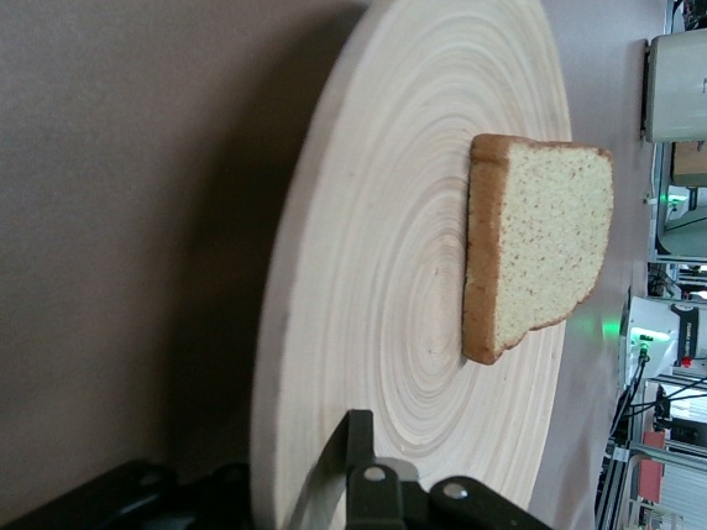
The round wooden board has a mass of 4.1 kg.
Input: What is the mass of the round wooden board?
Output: The round wooden board has a mass of 4.1 kg.
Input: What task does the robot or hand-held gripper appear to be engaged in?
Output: Handling a slice of bread
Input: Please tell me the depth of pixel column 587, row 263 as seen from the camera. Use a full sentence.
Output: In camera coordinates, pixel column 587, row 263 has a depth of 12.1 inches.
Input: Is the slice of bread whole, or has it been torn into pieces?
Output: The slice of bread is whole.
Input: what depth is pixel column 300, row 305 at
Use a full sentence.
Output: The camera sees pixel column 300, row 305 at a depth of 3.9 inches.
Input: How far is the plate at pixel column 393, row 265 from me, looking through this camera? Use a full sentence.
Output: The depth at the plate at pixel column 393, row 265 is 7.3 inches.
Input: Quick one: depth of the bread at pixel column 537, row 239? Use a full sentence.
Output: From the viewpoint of this photo, the bread at pixel column 537, row 239 is 10.0 inches away.
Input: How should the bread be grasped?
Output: Gently, without squashing it
